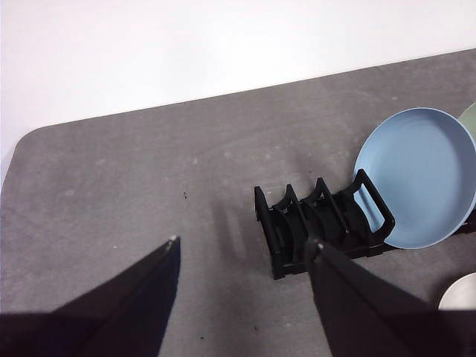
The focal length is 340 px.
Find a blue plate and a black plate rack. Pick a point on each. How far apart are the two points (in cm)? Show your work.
Blue plate: at (417, 158), depth: about 50.3 cm
Black plate rack: at (286, 242), depth: about 52.6 cm
Offset in the image plane: about 23.0 cm
Depth offset = 52.6 - 50.3 = 2.3 cm
Distance = sqrt(offset in the image plane^2 + depth offset^2) = sqrt(23.0^2 + 2.3^2) = 23.1 cm
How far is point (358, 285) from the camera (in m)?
0.09
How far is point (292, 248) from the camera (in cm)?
51.4
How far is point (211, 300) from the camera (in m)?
0.49
